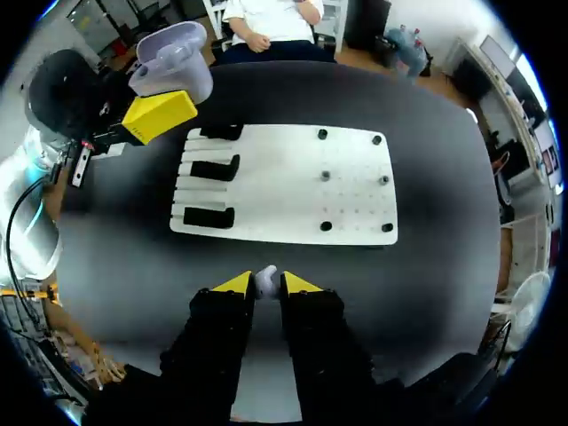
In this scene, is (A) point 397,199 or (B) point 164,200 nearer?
(A) point 397,199

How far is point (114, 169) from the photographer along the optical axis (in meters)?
0.267

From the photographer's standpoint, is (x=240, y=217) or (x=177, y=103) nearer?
(x=177, y=103)

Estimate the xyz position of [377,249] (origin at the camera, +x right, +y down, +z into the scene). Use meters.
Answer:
(0.129, 0.053, 0.204)

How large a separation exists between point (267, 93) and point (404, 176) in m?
0.248

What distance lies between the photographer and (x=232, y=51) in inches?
24.44

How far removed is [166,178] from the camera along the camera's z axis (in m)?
0.248

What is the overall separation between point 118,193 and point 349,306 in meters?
0.404

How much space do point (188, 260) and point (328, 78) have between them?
14.52 inches

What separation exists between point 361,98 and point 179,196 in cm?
32.6

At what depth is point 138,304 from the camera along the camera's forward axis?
20.9 cm

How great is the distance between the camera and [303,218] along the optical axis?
0.214 metres

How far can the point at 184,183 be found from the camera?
23.6cm

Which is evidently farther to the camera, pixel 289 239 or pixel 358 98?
pixel 358 98

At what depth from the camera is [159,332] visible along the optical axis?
0.198 metres

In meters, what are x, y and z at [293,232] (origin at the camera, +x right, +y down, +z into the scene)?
(0.022, 0.029, 0.212)

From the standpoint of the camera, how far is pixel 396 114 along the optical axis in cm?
24.5
